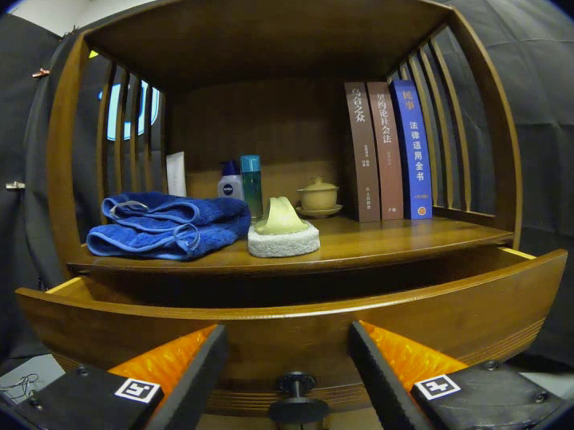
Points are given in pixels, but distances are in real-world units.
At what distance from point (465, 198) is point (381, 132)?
0.179 metres

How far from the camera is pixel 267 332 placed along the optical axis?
0.138 meters

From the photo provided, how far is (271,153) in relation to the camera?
22.20 inches

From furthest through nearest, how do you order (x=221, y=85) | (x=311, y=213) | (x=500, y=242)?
(x=221, y=85) → (x=311, y=213) → (x=500, y=242)

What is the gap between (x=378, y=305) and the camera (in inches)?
5.47

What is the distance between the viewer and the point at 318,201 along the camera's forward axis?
46.9 centimetres

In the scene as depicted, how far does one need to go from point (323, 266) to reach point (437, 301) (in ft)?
0.344

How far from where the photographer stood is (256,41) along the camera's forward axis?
355mm

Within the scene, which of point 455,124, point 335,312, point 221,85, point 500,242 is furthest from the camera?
point 221,85

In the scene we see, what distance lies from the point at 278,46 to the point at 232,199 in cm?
33.4

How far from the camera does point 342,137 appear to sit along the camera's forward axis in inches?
19.33

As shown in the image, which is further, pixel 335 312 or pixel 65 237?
pixel 65 237

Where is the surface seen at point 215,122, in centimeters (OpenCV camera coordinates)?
(-16.5, -24.8, 55.7)

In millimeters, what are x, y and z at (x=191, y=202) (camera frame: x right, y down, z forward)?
(-110, -17, 288)

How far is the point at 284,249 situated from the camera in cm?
24.3

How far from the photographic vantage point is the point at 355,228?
1.170 ft

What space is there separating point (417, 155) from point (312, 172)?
248 millimetres

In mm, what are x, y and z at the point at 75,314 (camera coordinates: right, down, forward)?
(-165, 87, 136)

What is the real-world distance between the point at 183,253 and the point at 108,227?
0.120 m

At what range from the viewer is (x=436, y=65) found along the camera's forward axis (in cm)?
33.3

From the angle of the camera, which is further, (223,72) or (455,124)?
(223,72)

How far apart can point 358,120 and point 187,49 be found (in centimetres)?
33.4

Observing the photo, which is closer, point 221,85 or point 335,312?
point 335,312
